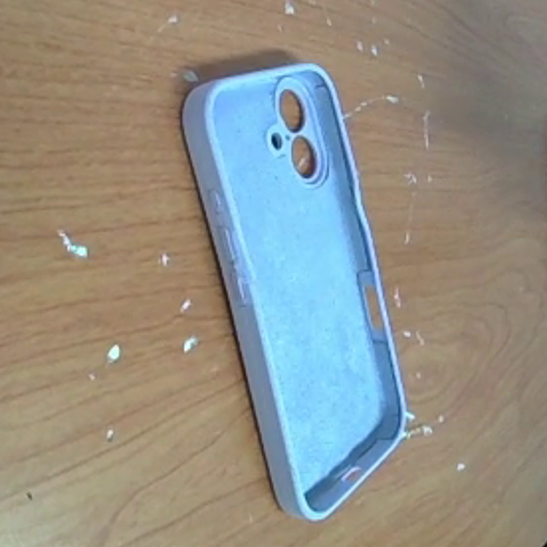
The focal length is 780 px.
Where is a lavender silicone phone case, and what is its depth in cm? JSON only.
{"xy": [290, 232], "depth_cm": 27.6}
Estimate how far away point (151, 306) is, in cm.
22.5
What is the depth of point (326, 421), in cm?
28.2
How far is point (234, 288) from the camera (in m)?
0.25
